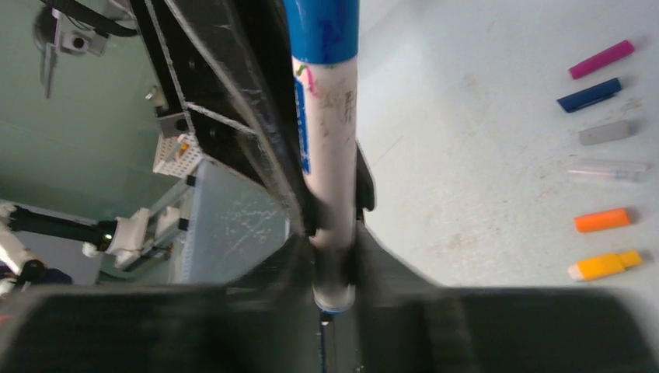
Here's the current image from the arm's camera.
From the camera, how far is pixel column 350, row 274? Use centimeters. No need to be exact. approx. 12 centimeters
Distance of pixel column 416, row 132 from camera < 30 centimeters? nope
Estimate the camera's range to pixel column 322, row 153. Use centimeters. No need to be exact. approx. 9 centimeters
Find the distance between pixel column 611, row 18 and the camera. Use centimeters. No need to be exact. approx. 28 centimeters
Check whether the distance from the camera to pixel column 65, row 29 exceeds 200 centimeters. nope
